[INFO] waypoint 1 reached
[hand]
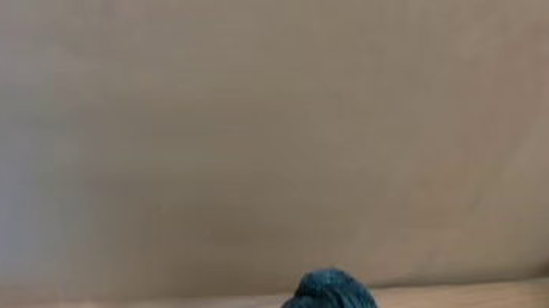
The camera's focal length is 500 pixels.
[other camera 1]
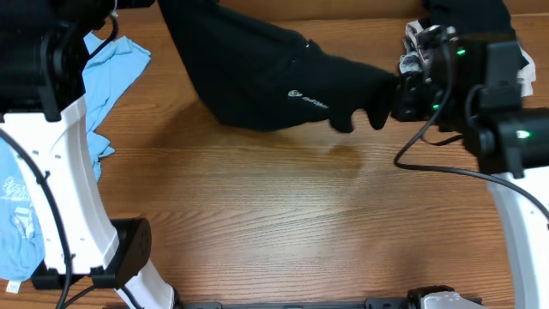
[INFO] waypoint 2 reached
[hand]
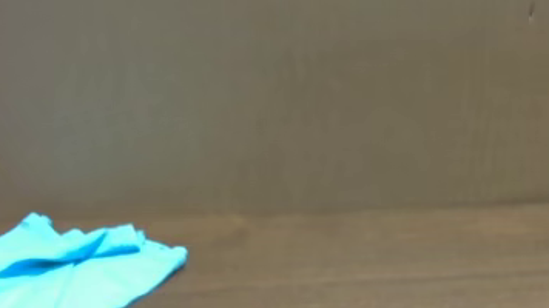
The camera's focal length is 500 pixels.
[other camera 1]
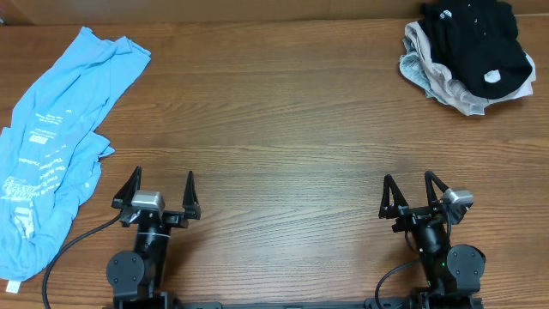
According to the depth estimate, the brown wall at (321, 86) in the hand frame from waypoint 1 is 16 inches from the camera.
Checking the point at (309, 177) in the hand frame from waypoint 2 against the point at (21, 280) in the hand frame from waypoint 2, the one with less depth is the point at (21, 280) in the hand frame from waypoint 2.
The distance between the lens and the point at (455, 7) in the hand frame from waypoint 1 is 14 inches.
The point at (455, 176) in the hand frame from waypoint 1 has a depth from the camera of 21 inches.
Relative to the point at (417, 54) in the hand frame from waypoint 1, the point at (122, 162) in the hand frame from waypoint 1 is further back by 3 inches.
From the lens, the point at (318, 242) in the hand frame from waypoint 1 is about 23 inches away.
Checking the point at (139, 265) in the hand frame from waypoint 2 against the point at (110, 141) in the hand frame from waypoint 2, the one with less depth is the point at (139, 265) in the hand frame from waypoint 2.
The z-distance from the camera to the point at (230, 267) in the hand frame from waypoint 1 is 24 inches.
